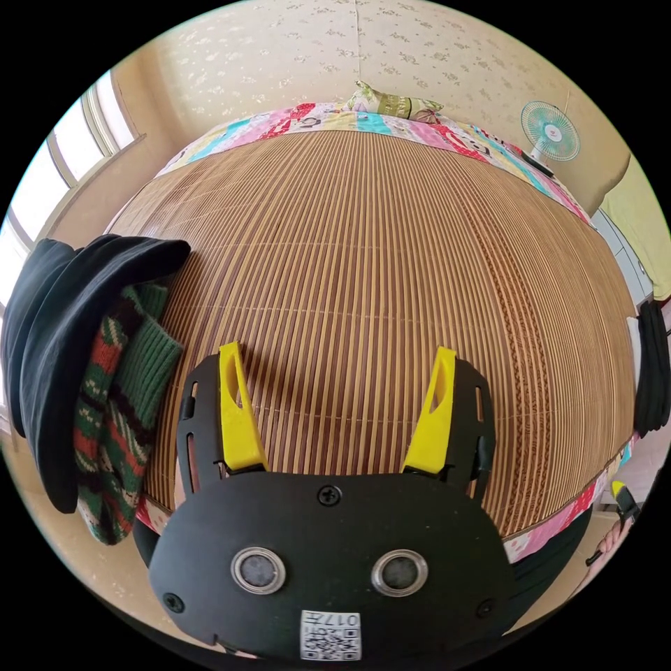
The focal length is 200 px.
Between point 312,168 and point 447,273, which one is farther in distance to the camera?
point 312,168

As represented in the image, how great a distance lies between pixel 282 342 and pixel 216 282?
0.124m

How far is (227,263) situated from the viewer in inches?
8.66

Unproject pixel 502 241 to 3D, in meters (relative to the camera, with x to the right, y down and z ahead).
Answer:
(0.279, -0.170, 0.235)

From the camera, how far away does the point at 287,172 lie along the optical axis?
11.49 inches

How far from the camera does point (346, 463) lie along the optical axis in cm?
15.0

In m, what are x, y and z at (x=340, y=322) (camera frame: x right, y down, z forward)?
(0.003, -0.019, 0.192)

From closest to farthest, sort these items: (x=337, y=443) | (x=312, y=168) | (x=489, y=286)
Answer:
(x=337, y=443)
(x=489, y=286)
(x=312, y=168)

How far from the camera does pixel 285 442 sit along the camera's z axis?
0.158 metres

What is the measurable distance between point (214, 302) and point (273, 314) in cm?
8.1

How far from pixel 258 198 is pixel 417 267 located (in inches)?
11.07

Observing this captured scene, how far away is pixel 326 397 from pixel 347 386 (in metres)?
0.021

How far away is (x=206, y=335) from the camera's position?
18.9 centimetres

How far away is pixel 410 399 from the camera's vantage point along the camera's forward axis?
0.167 meters

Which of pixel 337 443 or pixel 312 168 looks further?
pixel 312 168

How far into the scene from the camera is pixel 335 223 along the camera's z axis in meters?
0.236

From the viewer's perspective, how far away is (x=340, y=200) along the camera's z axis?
0.255 m

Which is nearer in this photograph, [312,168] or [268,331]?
[268,331]

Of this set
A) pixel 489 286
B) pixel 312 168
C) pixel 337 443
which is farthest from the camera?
pixel 312 168

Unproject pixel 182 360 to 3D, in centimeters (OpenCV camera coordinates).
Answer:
(-17.1, 2.0, 17.8)

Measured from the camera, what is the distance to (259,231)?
23.8 centimetres

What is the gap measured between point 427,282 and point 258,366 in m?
0.202

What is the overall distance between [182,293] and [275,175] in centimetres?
28.5
